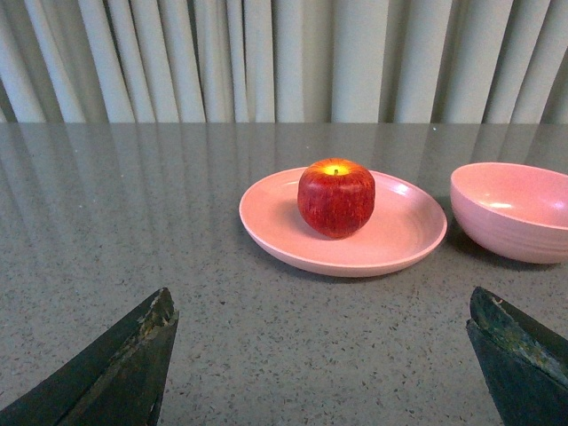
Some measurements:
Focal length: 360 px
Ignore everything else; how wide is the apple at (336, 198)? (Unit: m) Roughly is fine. 0.07m
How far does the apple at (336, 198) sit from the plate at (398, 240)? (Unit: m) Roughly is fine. 0.08m
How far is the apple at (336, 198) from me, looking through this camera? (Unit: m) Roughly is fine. 0.30m
